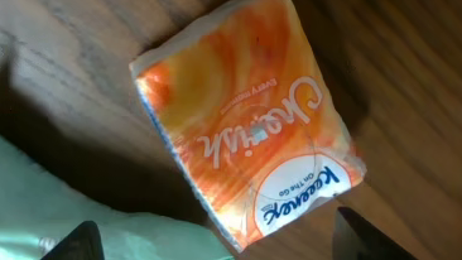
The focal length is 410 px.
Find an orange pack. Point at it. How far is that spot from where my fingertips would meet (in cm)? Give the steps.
Where the fingertips would meet: pixel (205, 249), depth ≈ 9.5 cm
Orange pack: pixel (230, 83), depth ≈ 12.3 cm
Ahead = object depth - fingertip depth = 12.3 - 9.5 = 2.8 cm
Right of the fingertips ≈ 0.8 cm
Down from the fingertips ≈ -3.9 cm
Total distance = √(ahead² + right² + down²) = √(2.8² + 0.8² + (-3.9)²) = 4.9 cm
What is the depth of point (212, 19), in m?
0.128
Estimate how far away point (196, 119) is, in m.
0.123
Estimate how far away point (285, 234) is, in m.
0.178
